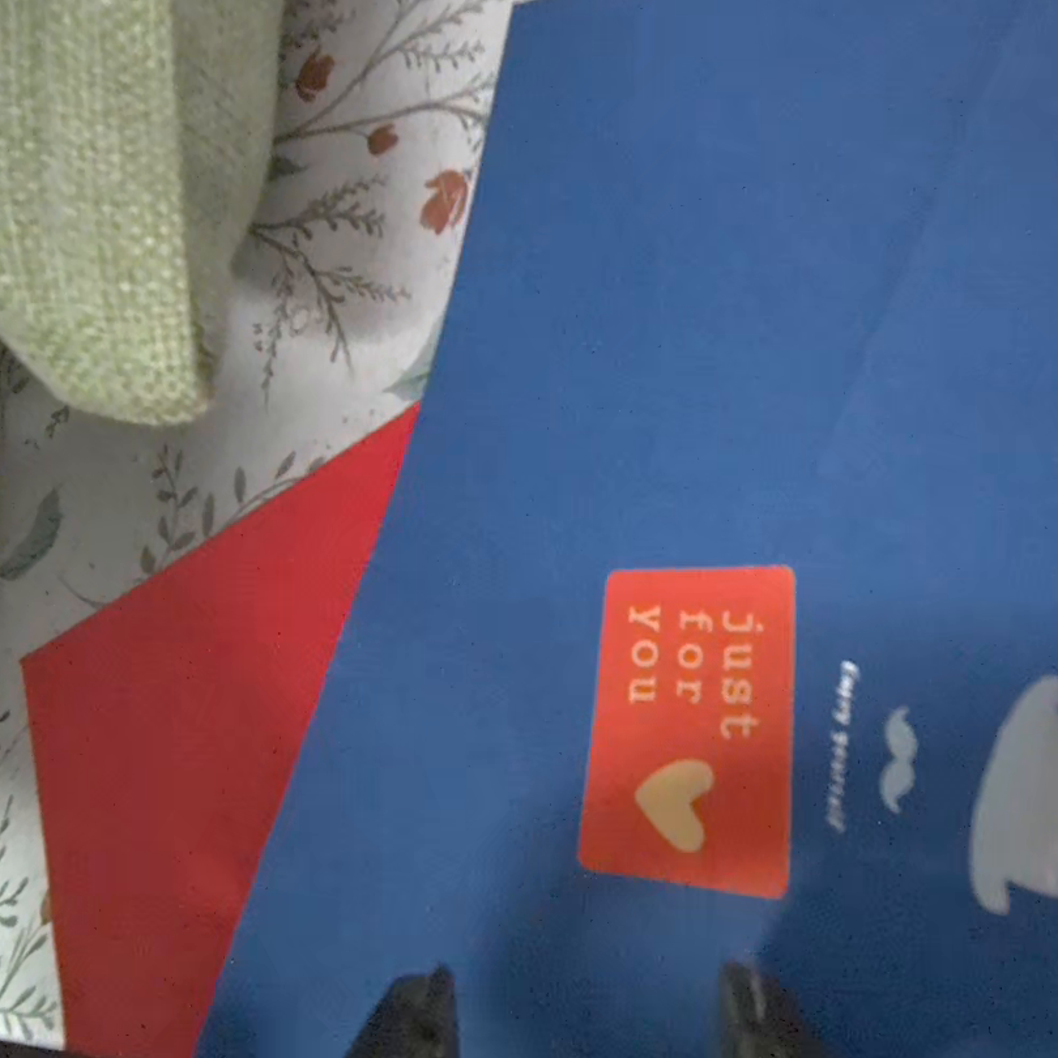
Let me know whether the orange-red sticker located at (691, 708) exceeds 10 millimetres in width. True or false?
True.
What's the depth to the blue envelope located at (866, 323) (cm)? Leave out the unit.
11
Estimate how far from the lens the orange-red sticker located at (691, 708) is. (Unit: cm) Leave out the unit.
11
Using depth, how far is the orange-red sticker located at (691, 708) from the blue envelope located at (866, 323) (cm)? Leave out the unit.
5
